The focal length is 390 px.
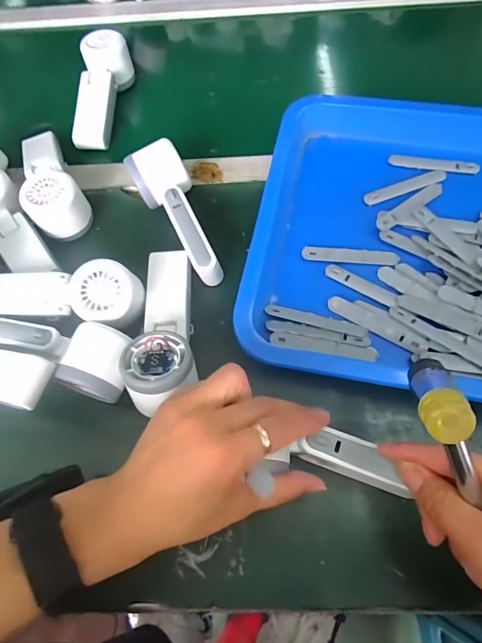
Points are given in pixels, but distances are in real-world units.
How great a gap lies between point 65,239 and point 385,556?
0.422 meters

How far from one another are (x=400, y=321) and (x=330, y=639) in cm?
44.2

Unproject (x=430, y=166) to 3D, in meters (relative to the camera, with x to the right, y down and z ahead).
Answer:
(0.212, -0.173, 0.439)

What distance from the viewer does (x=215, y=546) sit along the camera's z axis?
0.303 m

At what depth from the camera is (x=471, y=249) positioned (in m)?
0.380

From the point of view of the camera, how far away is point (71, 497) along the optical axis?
0.249 meters

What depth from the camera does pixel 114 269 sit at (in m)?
0.344

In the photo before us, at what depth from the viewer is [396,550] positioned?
0.954 feet

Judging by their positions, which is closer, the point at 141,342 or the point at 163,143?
the point at 141,342

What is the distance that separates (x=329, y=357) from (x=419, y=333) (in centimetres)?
8.4

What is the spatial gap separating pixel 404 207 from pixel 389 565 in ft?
1.070

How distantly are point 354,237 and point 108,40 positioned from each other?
41.3cm

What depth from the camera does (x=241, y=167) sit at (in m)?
0.466

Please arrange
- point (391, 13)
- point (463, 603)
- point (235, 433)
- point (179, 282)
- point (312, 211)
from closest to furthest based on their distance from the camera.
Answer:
point (235, 433) < point (463, 603) < point (179, 282) < point (312, 211) < point (391, 13)

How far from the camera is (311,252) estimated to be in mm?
399

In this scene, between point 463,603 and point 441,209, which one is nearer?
point 463,603

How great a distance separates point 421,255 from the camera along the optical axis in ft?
1.266

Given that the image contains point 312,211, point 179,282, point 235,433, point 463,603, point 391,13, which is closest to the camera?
point 235,433

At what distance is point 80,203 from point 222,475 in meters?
0.322

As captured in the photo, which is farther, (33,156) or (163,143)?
(33,156)

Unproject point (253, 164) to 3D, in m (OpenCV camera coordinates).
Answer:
(0.015, -0.188, 0.470)

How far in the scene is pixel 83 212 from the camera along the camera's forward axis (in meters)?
0.421

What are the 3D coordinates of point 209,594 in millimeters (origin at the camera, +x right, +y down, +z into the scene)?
(-23, 201, 290)
